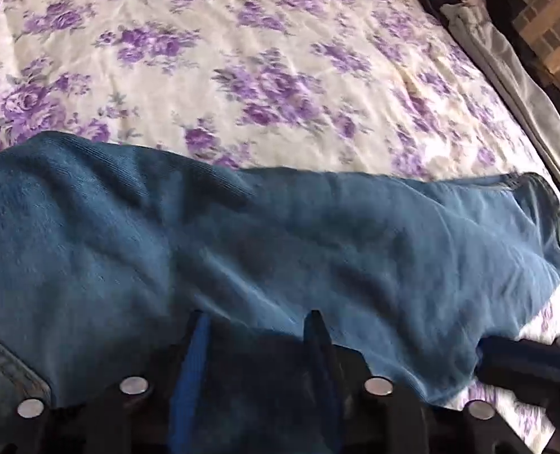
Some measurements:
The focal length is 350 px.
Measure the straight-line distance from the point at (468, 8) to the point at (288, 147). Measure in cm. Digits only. 57.3
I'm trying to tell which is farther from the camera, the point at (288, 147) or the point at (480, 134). point at (480, 134)
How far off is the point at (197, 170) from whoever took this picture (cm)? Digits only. 14.1
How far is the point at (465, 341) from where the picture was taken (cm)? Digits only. 17.0
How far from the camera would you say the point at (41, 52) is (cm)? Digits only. 15.5
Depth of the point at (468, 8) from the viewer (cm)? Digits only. 48.0
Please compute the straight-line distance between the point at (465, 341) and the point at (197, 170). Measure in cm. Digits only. 16.8
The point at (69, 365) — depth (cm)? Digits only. 9.6
